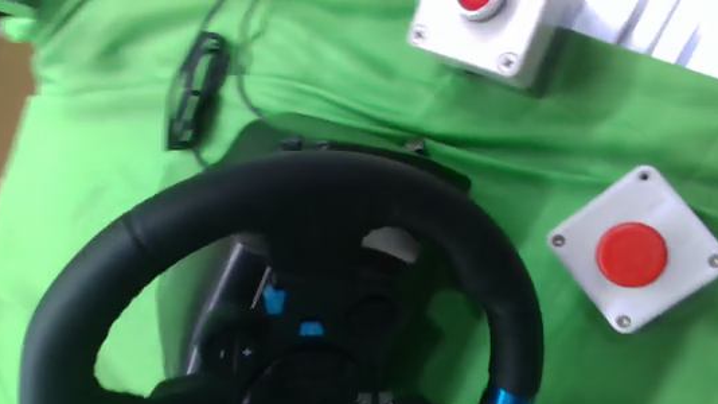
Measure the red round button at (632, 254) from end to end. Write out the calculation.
Physical size ~ 3.3 cm
Opposite edges: (632, 222), (632, 287)
Size in pixels = 287 - 222 = 65 px
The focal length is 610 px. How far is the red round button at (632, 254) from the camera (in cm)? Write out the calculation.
Depth = focal length * physical size / size in pixels = 610 * 3.3 / 65 = 31.0 cm
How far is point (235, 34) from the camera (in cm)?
51.5
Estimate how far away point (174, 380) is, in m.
0.301
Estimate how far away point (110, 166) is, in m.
0.585
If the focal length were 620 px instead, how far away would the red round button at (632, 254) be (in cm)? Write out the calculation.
Depth = focal length * physical size / size in pixels = 620 * 3.3 / 65 = 31.5 cm
